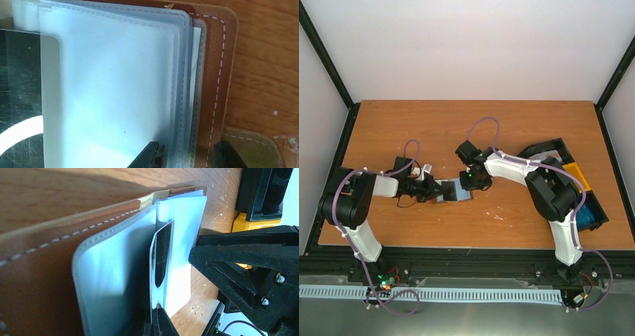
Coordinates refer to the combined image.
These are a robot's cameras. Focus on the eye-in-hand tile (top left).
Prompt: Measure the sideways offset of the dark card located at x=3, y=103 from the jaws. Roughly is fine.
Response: Just about 7 centimetres left.

